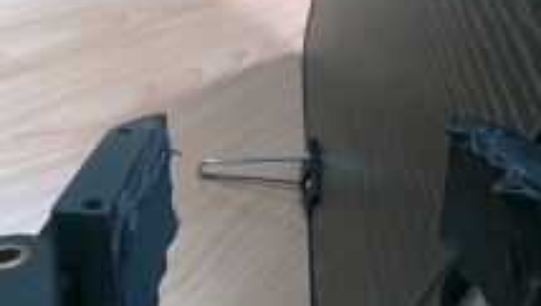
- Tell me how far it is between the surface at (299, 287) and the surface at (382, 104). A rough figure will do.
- 13 centimetres.
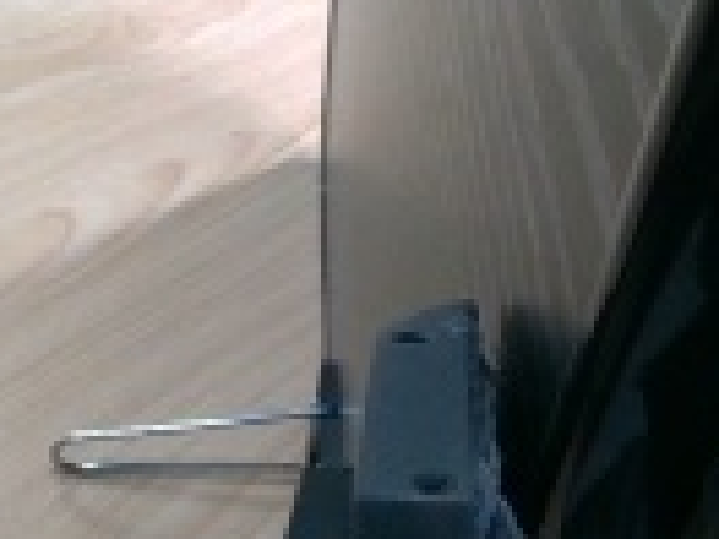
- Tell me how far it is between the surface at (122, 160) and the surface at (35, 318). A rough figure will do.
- 8 centimetres.
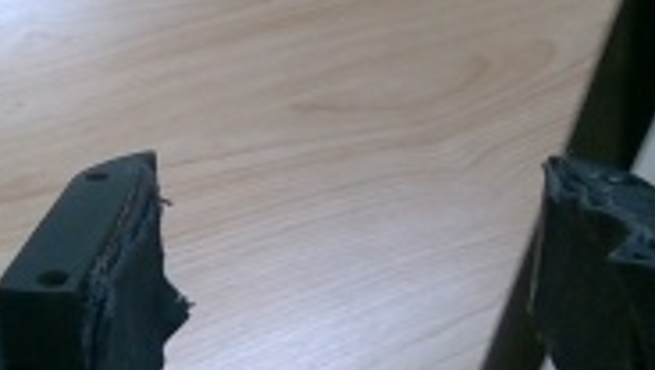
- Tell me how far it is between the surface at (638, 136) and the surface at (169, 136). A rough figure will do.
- 18 centimetres.
